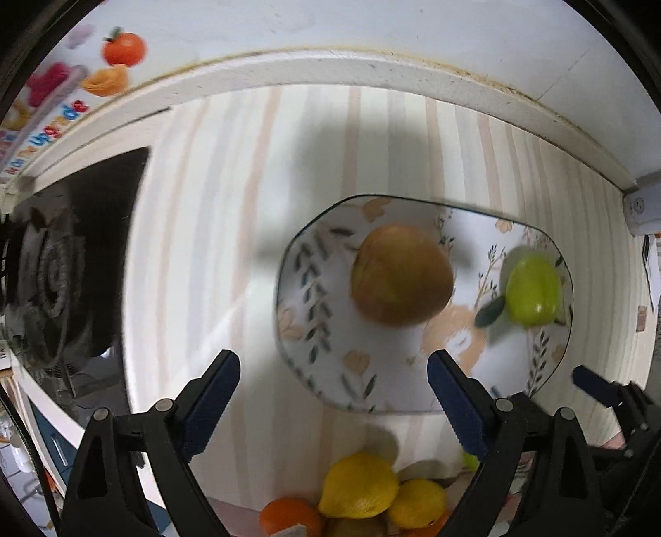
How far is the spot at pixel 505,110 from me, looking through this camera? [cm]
about 18.6 cm
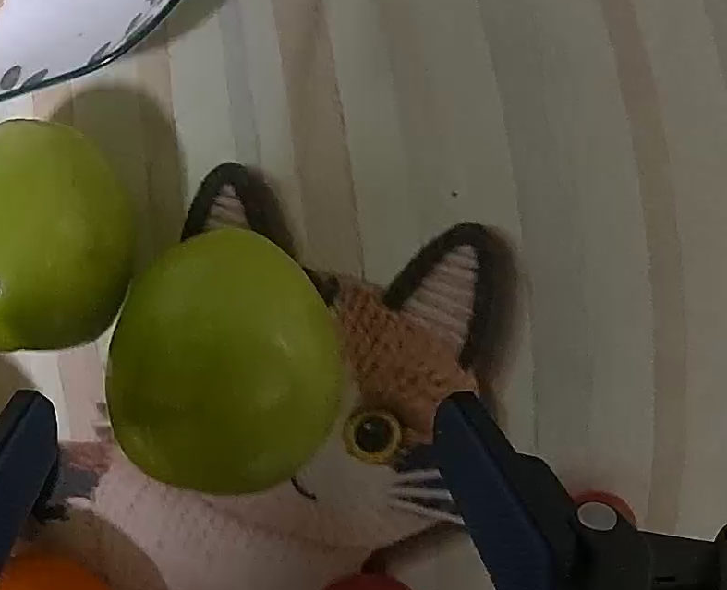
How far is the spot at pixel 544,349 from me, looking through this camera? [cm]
about 15.4 cm
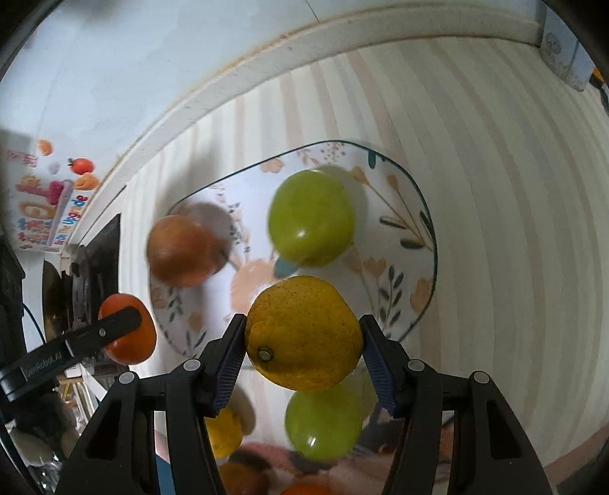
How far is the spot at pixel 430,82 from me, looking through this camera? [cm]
about 14.7 cm
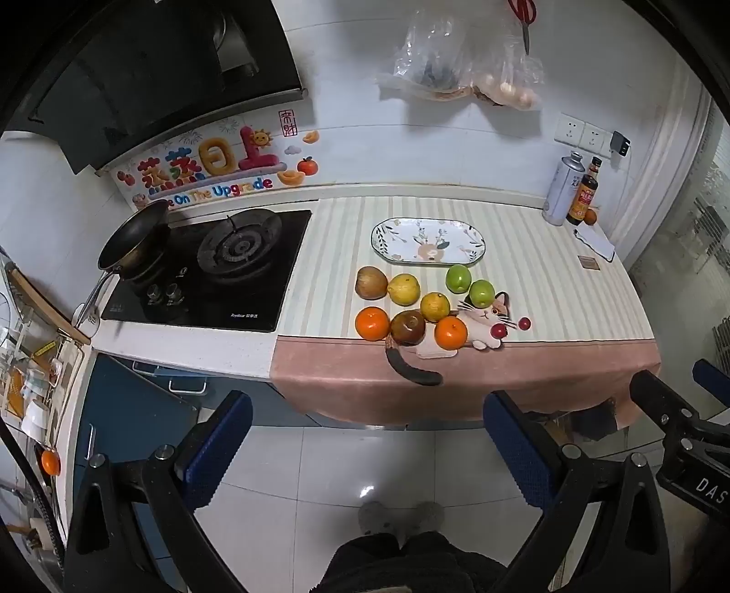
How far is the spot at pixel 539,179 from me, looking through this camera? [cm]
about 67.9 cm
